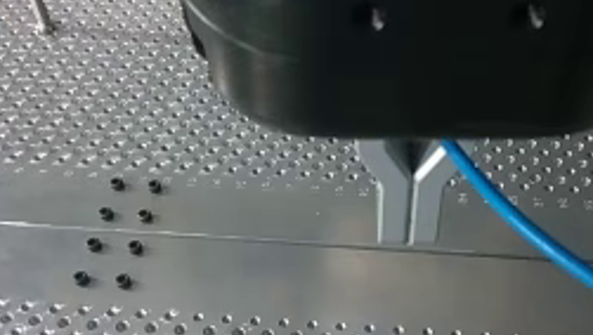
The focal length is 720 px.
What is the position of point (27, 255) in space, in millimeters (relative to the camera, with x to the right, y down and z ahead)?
(-197, 65, 545)

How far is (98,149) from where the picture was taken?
617 mm

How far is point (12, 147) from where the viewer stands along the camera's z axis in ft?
2.04

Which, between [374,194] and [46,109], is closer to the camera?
[374,194]

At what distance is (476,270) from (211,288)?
0.19 metres

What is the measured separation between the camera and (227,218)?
0.56 m

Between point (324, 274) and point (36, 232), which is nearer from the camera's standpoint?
point (324, 274)

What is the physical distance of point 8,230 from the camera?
0.56 metres

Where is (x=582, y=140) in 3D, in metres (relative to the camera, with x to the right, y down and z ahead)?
(0.246, -0.024, 0.602)

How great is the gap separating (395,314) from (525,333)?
0.09 m

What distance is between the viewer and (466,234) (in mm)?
541

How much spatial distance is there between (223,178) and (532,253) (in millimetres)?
251

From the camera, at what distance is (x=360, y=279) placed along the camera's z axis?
1.699ft

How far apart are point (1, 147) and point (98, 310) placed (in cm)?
19.3

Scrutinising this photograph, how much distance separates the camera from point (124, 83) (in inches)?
26.45

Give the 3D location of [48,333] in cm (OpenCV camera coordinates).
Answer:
(-16.8, 11.4, 50.3)

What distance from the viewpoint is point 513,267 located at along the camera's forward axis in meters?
0.52

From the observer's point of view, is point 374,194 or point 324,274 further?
point 374,194

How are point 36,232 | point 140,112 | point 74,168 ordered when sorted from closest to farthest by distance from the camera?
point 36,232 → point 74,168 → point 140,112

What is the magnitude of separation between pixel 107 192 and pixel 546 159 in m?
0.36

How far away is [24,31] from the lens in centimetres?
72.9

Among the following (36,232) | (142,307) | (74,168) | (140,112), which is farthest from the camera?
(140,112)

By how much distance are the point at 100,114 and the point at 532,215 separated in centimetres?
37.7
